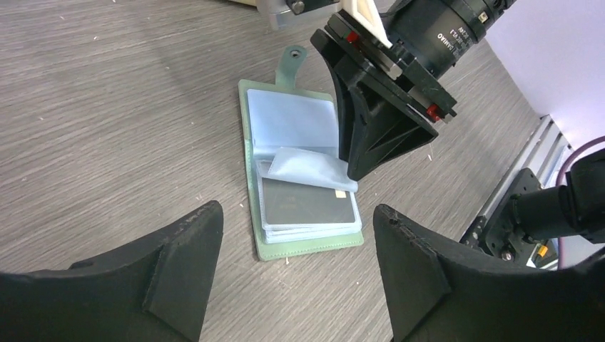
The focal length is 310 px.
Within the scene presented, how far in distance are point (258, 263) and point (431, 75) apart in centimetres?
17.9

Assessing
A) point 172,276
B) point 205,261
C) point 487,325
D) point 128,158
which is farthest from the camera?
point 128,158

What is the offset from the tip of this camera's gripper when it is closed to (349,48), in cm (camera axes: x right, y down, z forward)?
(3.0, -9.1, 3.1)

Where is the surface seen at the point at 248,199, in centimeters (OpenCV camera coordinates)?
(-4.4, 2.1, 25.2)

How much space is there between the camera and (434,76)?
19.5cm

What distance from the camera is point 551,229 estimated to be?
14.71 inches

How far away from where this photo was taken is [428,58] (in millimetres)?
186

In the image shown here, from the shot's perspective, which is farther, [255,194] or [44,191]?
[255,194]

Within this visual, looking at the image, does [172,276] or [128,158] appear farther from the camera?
[128,158]

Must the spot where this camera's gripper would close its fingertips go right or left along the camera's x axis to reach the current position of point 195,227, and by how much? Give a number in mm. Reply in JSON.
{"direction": "left", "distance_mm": 36}

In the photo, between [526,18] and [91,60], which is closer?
[91,60]

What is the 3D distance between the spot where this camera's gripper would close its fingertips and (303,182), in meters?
0.11

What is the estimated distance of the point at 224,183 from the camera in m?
0.25

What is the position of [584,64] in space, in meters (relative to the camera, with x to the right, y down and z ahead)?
(0.490, -0.189, 0.530)

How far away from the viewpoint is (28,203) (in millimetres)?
184

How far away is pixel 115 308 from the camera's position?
0.208 feet

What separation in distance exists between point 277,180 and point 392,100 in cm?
11.3

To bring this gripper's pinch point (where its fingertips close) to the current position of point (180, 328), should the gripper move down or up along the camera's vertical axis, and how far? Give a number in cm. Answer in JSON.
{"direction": "down", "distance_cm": 3.1}

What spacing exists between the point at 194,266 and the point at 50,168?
155mm

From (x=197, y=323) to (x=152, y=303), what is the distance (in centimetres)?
4.0

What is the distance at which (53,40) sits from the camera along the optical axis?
0.724ft

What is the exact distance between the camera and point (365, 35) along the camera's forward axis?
0.17m

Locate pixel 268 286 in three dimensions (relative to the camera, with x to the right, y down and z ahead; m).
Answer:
(-0.026, 0.087, 0.237)

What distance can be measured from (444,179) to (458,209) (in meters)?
0.04

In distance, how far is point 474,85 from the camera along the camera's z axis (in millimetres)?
503

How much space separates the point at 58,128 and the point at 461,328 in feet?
0.82

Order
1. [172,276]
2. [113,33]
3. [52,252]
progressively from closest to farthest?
[172,276], [52,252], [113,33]
